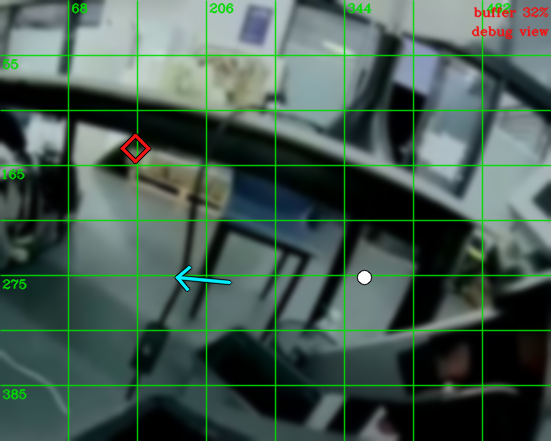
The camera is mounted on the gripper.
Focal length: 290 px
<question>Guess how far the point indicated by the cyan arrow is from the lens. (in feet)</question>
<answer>Roughly 4.1 ft.</answer>
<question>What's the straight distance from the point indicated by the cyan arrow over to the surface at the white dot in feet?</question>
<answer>I get 5.7 ft.</answer>
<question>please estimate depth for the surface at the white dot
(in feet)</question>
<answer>Around 8.2 ft.</answer>
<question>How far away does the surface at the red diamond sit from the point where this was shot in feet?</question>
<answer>The camera is 7.7 ft from the surface at the red diamond.</answer>
